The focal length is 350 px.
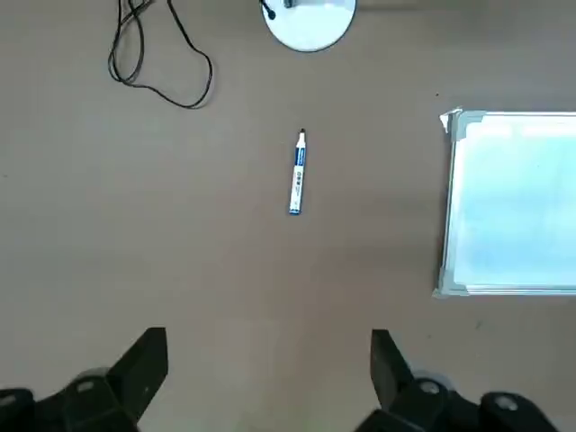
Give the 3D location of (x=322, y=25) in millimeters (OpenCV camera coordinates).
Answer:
(49, -292, 518)

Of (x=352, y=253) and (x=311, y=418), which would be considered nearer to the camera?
(x=352, y=253)

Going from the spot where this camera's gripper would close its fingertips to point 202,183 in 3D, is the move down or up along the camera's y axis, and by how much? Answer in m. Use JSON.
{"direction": "up", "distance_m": 0.113}

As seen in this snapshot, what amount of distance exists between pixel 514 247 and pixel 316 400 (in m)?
0.427

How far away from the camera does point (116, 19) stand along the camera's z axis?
1.756 feet

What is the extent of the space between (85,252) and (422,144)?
1.930ft

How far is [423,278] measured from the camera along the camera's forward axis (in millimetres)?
586

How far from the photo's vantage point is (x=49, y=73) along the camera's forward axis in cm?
55.0

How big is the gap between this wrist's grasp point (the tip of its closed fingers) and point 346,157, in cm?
44.1

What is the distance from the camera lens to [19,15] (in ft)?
1.764

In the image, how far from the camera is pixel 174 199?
57.7 centimetres

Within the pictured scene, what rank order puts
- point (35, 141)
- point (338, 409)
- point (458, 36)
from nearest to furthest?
1. point (458, 36)
2. point (35, 141)
3. point (338, 409)

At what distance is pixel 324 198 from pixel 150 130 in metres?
0.301

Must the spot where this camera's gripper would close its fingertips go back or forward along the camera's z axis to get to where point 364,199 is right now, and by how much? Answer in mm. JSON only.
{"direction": "forward", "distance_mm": 412}

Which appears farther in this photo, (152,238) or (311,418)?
(311,418)

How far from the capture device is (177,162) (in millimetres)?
568

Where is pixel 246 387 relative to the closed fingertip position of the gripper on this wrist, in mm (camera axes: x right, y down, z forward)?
(-70, 249, 469)

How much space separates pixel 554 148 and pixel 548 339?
32.4cm

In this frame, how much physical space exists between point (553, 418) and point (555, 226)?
351 millimetres

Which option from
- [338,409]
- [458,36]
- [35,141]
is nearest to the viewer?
[458,36]

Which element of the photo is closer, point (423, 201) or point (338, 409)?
point (423, 201)

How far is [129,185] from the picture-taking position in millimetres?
576

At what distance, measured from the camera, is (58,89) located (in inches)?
21.82

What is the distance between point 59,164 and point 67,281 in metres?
0.202

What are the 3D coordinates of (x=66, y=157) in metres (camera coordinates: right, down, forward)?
(-0.368, -0.104, 0.571)

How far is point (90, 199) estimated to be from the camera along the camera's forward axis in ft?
1.906

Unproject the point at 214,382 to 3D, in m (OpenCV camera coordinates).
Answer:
(-0.135, 0.290, 0.625)
